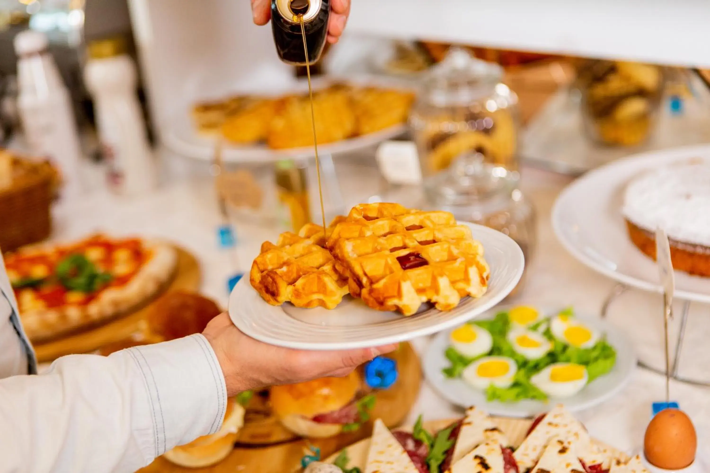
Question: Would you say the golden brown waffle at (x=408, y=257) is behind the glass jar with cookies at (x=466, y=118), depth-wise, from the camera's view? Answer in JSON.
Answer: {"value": false}

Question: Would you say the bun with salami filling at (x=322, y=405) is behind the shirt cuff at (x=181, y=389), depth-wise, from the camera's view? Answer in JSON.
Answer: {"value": true}

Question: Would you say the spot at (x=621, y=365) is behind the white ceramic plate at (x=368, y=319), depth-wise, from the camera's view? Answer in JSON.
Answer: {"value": true}

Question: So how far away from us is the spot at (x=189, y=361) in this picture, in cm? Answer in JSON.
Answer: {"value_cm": 91.8}

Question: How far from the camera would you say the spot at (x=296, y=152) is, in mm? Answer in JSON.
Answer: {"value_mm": 1520}

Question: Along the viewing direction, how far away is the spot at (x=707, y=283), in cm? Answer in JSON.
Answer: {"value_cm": 108.9}

